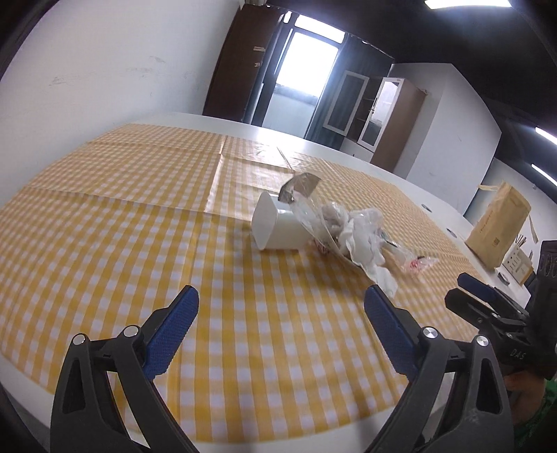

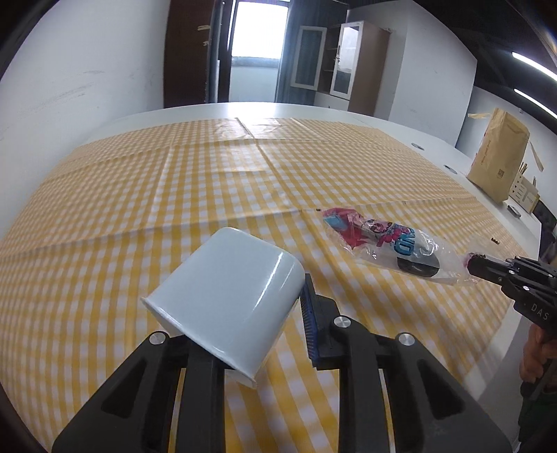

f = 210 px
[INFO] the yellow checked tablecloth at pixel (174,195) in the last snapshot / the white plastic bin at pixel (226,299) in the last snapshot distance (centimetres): 23.7
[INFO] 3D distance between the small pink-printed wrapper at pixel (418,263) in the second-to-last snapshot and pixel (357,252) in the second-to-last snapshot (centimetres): 16.1
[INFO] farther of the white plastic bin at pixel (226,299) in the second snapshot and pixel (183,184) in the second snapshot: pixel (183,184) in the second snapshot
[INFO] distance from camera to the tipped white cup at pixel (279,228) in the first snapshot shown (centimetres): 24.2
